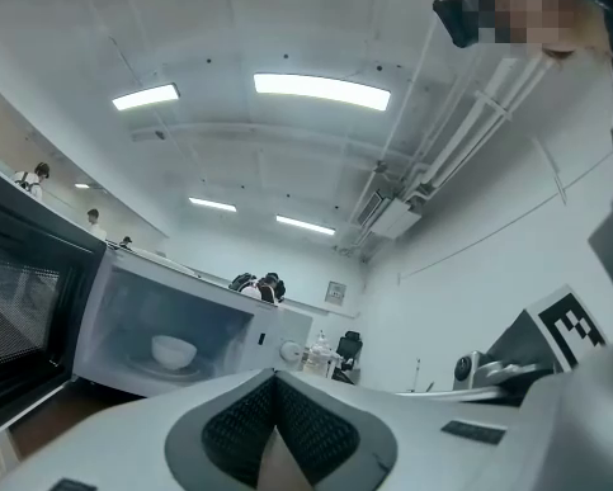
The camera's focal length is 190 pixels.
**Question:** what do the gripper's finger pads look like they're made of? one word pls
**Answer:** Rubber

**Question:** Which one is closer up, the bowl at column 174, row 352 or point column 362, row 152?
**Answer:** The bowl at column 174, row 352.

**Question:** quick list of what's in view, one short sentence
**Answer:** An open microwave with a white bowl inside, gripper fingers, a black-and-white marker, ceiling lights and a few people in the background.

**Question:** What's the straight distance from point column 152, row 248 over to the bowl at column 174, row 352?
**Answer:** Approximately 5.67 meters.

**Question:** Of point column 363, row 293 and point column 430, row 183, which has the smaller depth?
**Answer:** Point column 430, row 183.

**Question:** How far is it from point column 430, row 183 over to point column 363, row 293?
**Answer:** Approximately 2.95 meters.

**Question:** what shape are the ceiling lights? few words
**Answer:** long, thin rectangles

